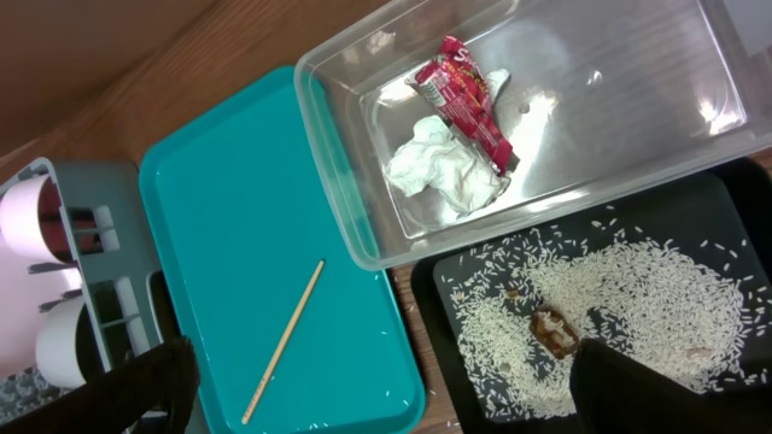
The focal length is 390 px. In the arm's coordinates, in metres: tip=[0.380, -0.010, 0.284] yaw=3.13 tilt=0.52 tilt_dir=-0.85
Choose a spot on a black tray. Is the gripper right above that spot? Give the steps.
Black tray: at (743, 176)
Going straight down, the gripper lands at: (495, 239)
Offset right in the image ≈ 0.178 m
Offset up in the image ≈ 0.054 m
Image right, in the arm's axes = (cos(yaw), sin(yaw)) = (cos(3.13), sin(3.13)) = (-1.000, 0.012)
Image up, in the arm's axes = (-sin(yaw), cos(yaw)) = (-0.012, -1.000)
Move = offset right × image right + offset up × image up = 0.178 × (-1.000, 0.012) + 0.054 × (-0.012, -1.000) = (-0.179, -0.052) m
Goal = tip + move = (0.380, -0.010) + (-0.179, -0.052) = (0.201, -0.062) m
Distance to move = √((-0.179)² + (-0.052)²) = 0.186 m
Lined up (within 0.02 m)? 0.186 ≥ 0.02, so no
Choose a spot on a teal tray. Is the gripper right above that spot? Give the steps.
Teal tray: at (245, 228)
Going straight down, the gripper lands at: (495, 239)
Offset right in the image ≈ -0.294 m
Offset up in the image ≈ 0.000 m
Image right, in the arm's axes = (cos(yaw), sin(yaw)) = (cos(3.13), sin(3.13)) = (-1.000, 0.012)
Image up, in the arm's axes = (-sin(yaw), cos(yaw)) = (-0.012, -1.000)
Move = offset right × image right + offset up × image up = -0.294 × (-1.000, 0.012) + 0.000 × (-0.012, -1.000) = (0.294, -0.004) m
Goal = tip + move = (0.380, -0.010) + (0.294, -0.004) = (0.674, -0.014) m
Distance to move = √(0.294² + (-0.004)²) = 0.294 m
Lined up (within 0.02 m)? 0.294 ≥ 0.02, so no
